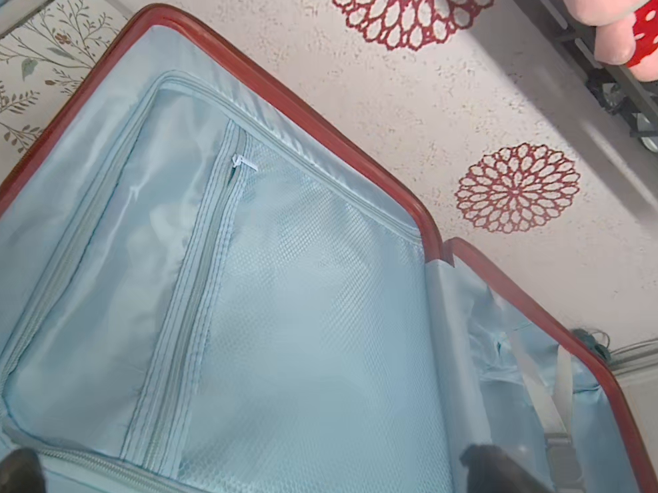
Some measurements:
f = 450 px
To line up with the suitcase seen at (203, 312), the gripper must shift left.
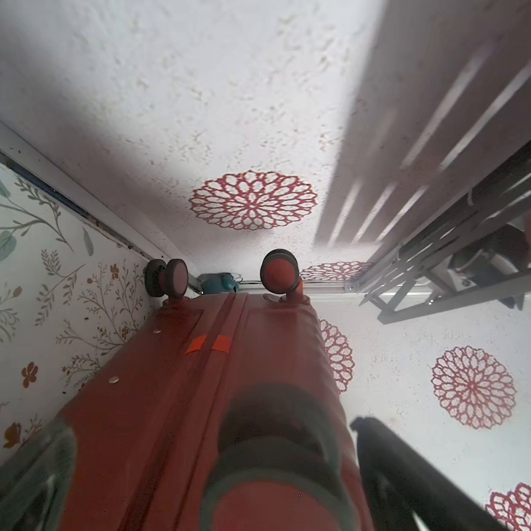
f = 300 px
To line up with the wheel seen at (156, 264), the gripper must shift left.
